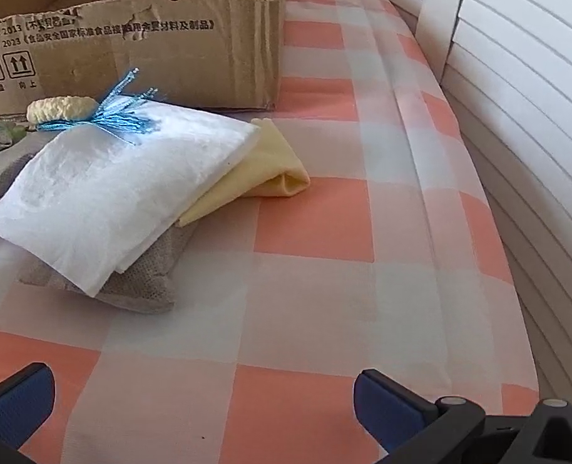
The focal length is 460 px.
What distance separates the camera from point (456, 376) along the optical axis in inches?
6.84

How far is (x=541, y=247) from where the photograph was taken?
13.80 inches

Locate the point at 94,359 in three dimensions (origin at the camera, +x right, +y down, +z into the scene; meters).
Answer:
(-0.075, 0.050, 0.168)

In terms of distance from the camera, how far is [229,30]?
242 mm

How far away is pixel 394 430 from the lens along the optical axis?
105 millimetres

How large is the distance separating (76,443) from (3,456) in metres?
0.096

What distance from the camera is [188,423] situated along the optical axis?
151 mm

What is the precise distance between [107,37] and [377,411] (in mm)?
240

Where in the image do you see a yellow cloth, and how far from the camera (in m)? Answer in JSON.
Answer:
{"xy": [260, 178], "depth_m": 0.218}

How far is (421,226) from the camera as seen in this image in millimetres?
228

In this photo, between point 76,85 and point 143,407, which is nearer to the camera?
point 143,407

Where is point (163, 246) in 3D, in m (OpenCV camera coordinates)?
(-0.050, 0.006, 0.186)

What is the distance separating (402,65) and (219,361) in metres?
0.285

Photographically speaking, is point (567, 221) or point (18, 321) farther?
point (567, 221)

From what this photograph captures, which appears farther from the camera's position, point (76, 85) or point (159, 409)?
point (76, 85)

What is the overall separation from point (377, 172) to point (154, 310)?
14.2cm

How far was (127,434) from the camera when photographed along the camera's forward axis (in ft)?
0.475

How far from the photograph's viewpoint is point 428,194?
24.5 cm
